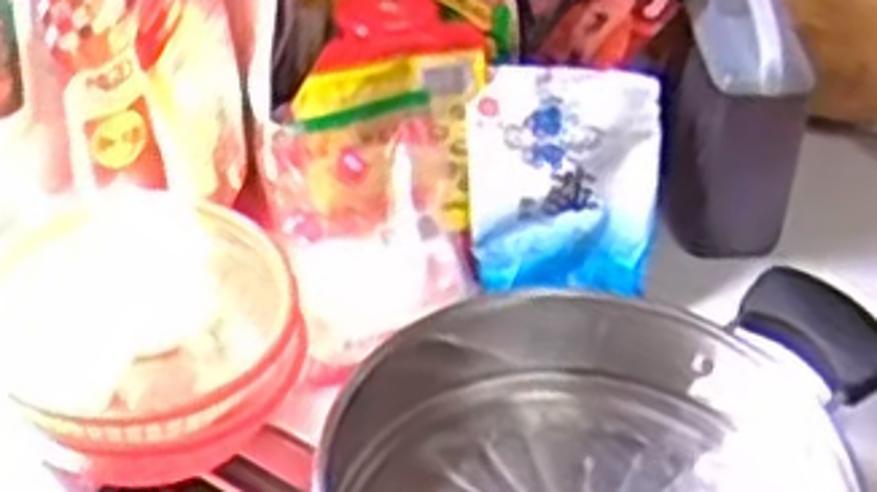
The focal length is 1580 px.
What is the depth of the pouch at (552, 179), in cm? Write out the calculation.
Endpoints: (561, 66), (561, 287)
True size ≈ 13.4 cm
Size in the image = 287 - 66 = 221 px
Depth = focal length · true size / size in the image = 1580 · 13.4 / 221 = 95.8 cm
